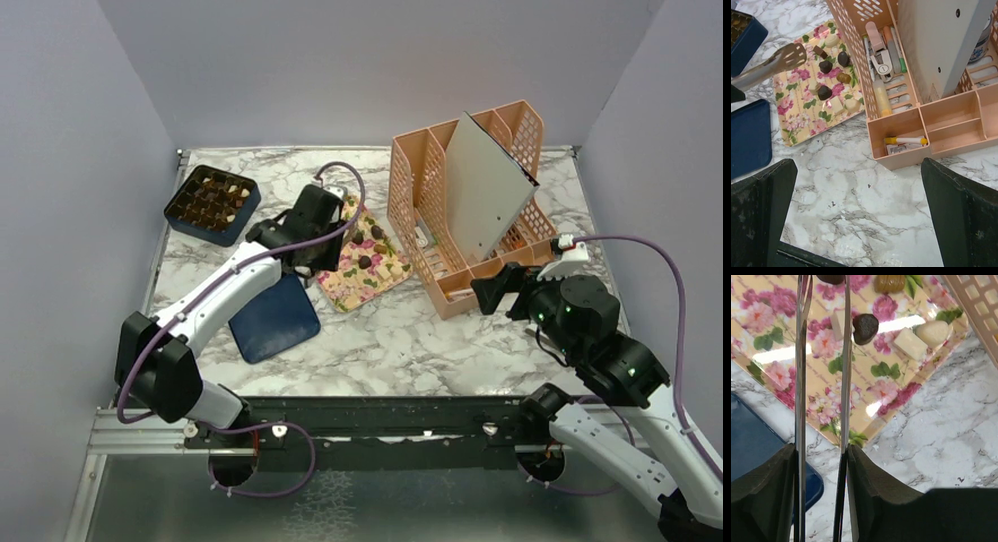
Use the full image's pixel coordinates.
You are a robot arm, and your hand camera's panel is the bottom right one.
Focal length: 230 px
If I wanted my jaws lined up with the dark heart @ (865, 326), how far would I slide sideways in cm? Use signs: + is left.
-4.3

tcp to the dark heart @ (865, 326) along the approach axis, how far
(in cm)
15.8

